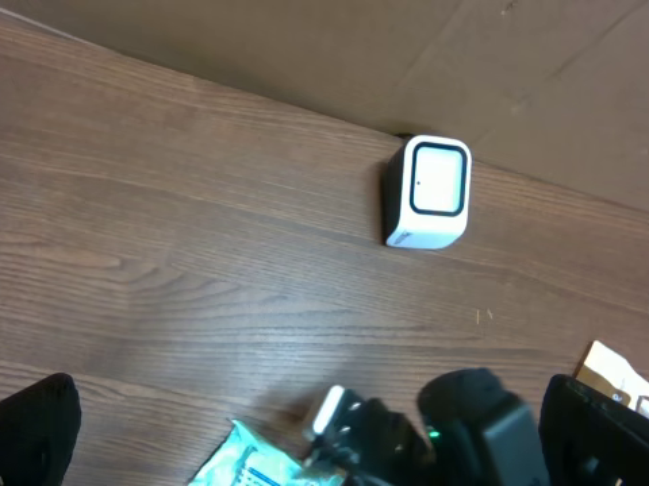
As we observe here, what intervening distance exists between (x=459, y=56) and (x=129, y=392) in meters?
0.498

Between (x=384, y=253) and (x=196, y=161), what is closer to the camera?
(x=196, y=161)

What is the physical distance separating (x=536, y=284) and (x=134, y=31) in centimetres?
61.8

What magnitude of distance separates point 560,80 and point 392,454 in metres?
0.436

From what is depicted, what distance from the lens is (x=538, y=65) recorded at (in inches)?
19.06

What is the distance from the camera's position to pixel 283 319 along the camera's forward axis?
501mm

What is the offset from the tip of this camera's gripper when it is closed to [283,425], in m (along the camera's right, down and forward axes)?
(-0.039, 0.162, 0.371)

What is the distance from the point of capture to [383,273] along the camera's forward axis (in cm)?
55.6

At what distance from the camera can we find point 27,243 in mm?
442

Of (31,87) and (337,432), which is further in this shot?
(31,87)

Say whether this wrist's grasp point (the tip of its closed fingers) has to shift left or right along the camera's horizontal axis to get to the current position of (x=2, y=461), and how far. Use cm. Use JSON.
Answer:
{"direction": "left", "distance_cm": 4.9}

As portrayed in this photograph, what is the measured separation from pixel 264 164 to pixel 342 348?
24.7 cm

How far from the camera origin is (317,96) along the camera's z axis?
0.578 meters

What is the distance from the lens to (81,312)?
439 millimetres

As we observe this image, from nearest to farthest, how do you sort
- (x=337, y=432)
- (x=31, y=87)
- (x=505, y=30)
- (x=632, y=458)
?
(x=632, y=458), (x=337, y=432), (x=505, y=30), (x=31, y=87)

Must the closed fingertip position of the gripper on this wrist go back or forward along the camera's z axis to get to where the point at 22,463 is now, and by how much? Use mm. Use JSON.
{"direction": "back", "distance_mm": 18}

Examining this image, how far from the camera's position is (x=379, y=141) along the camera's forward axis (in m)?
0.616

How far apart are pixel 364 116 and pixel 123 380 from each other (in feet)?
1.438

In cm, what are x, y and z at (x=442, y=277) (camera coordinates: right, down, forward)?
(15.4, 4.5, 58.1)

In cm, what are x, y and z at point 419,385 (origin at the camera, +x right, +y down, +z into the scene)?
(11.3, 17.0, 52.6)

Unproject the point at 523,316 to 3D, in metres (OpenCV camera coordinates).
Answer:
(0.268, 0.099, 0.600)

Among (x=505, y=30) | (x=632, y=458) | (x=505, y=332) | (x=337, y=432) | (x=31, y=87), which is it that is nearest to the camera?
(x=632, y=458)

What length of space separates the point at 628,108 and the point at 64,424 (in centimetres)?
63.2

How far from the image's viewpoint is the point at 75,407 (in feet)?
0.306

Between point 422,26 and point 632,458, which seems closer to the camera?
point 632,458

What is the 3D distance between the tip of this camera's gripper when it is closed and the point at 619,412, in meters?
0.058

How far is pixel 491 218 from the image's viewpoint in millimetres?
634
